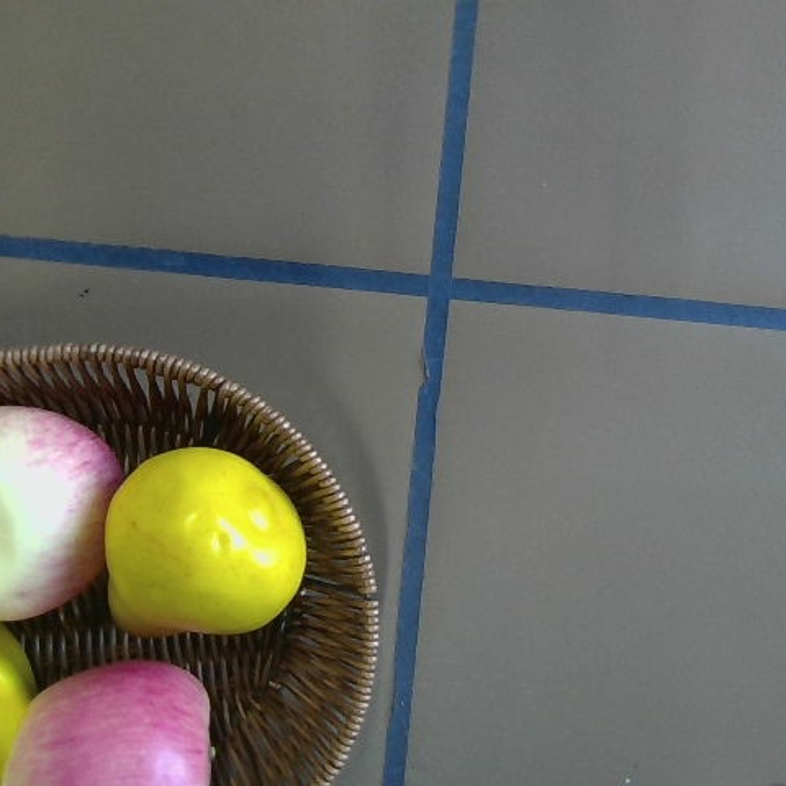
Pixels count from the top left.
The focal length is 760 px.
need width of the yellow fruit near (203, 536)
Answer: 71 mm
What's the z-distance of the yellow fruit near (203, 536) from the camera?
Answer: 268 mm
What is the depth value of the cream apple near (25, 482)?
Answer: 267 mm
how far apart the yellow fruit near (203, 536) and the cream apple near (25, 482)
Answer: 66 mm
